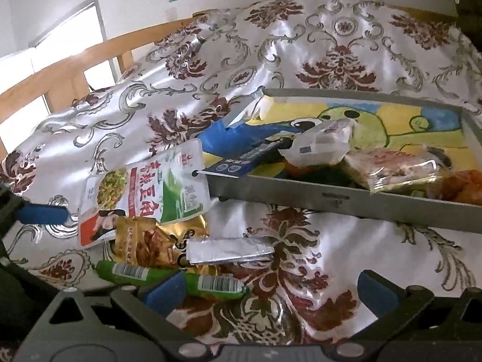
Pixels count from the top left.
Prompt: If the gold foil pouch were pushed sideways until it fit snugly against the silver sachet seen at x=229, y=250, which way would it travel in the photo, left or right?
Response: right

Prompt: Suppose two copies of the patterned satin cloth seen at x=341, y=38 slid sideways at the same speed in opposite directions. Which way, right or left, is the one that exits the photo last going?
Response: left

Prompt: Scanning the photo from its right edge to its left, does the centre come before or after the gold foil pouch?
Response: before

